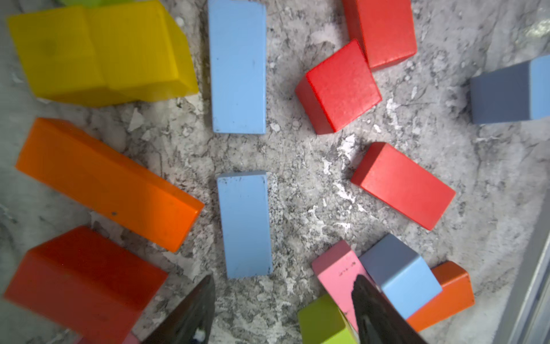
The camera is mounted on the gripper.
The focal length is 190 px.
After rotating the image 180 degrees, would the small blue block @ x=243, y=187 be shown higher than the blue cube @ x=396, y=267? no
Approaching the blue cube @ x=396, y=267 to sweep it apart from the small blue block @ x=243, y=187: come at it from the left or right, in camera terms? left
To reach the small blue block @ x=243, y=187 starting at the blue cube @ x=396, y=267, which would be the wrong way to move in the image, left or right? right
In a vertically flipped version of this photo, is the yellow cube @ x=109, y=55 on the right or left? left
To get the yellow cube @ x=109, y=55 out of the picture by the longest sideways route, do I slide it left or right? right
